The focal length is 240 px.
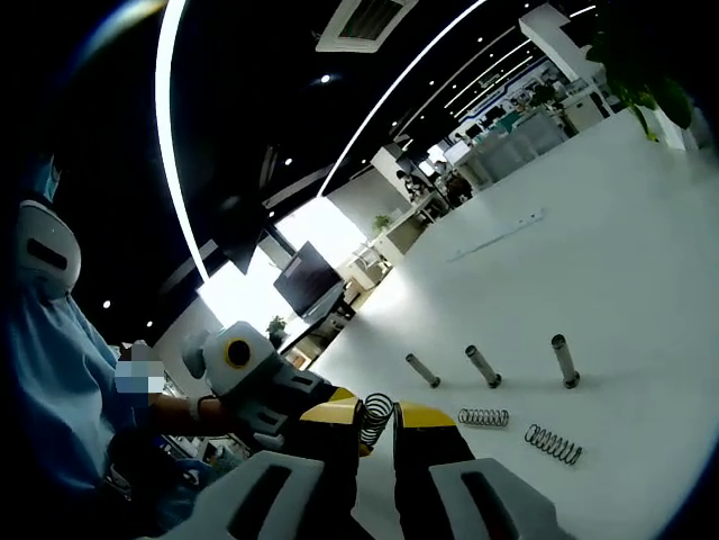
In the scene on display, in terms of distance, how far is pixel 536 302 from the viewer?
25.3 centimetres

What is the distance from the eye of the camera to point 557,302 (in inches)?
8.66

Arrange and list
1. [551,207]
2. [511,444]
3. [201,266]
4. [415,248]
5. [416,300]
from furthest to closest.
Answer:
[201,266] > [415,248] > [416,300] > [551,207] > [511,444]

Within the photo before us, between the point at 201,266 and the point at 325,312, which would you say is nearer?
the point at 325,312

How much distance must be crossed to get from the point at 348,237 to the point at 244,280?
2337 millimetres

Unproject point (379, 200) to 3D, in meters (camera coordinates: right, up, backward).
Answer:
(0.191, 2.039, -5.387)

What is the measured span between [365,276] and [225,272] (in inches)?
108.20

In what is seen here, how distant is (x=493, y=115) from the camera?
406.2 centimetres

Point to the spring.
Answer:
(375,419)

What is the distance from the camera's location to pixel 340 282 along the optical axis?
3.276 ft

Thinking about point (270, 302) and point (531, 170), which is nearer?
point (531, 170)

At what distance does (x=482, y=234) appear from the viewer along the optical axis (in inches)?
22.75

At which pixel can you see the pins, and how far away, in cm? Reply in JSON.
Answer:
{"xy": [483, 366], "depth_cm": 20.6}

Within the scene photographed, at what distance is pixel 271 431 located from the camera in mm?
143

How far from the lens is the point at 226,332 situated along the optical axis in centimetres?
17.8

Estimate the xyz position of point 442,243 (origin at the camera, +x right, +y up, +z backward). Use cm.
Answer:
(25.4, 15.5, -81.6)

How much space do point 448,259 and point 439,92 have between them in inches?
221.75

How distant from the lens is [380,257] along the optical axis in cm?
466.1

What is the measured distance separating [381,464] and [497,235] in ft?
1.712
